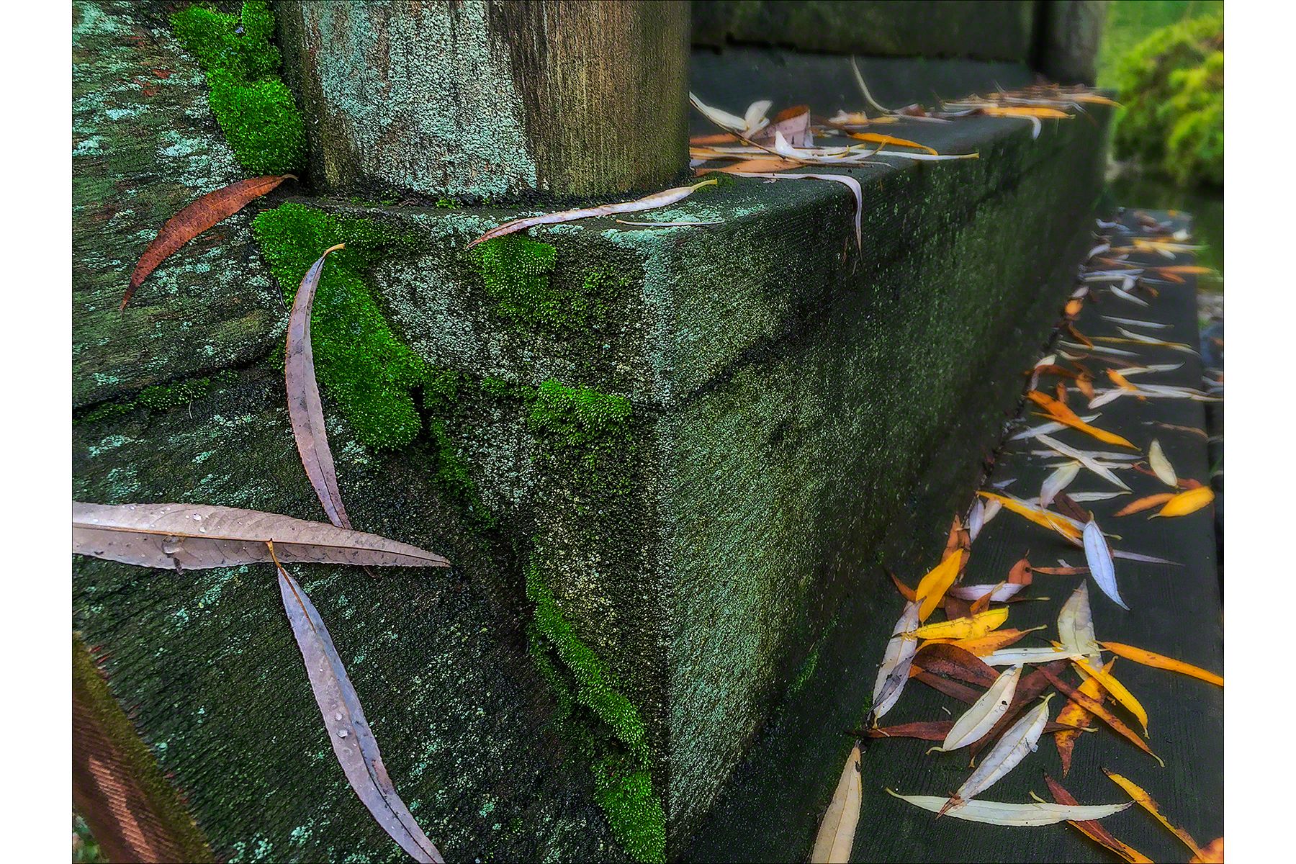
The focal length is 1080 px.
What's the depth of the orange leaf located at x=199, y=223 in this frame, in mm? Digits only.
326

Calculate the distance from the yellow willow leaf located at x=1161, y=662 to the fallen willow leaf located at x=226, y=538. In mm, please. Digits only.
412

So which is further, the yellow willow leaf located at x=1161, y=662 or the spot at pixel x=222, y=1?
yellow willow leaf located at x=1161, y=662

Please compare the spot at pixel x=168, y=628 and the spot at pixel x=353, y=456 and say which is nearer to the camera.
spot at pixel x=168, y=628

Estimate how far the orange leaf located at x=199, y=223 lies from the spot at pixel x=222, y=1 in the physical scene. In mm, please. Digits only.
70

